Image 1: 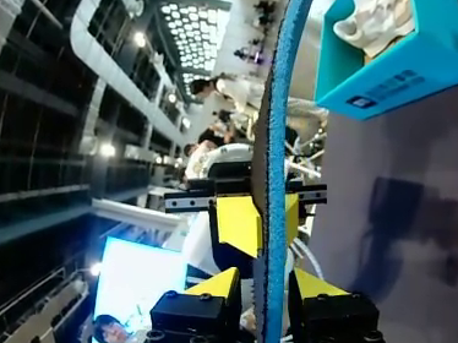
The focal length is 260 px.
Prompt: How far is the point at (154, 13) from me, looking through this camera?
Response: 6.73 m

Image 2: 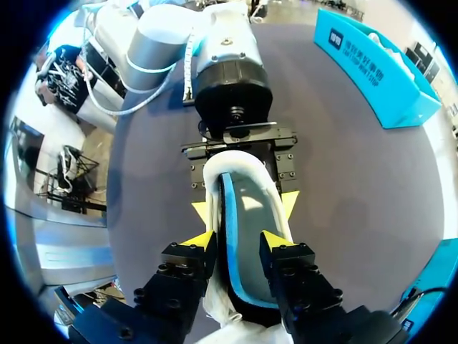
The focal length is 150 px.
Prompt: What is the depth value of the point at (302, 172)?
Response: 0.21 m

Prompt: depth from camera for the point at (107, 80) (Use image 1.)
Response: 5.86 m

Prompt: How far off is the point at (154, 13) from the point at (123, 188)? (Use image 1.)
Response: 5.45 m

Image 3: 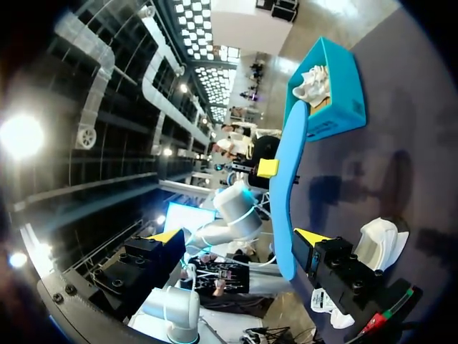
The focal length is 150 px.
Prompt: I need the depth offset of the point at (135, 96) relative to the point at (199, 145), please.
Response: -3.92 m

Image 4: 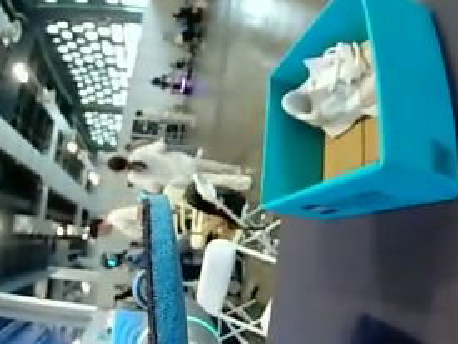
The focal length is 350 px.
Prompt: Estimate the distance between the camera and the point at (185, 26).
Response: 7.04 m

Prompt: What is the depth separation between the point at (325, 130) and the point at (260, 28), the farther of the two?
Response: 3.55 m

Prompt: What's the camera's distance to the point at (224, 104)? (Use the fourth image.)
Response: 5.25 m

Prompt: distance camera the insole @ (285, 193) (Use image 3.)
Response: 0.16 m

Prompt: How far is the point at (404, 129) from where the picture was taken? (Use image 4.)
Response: 0.36 m

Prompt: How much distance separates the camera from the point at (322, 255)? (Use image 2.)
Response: 0.17 m

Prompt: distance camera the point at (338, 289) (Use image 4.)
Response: 0.60 m

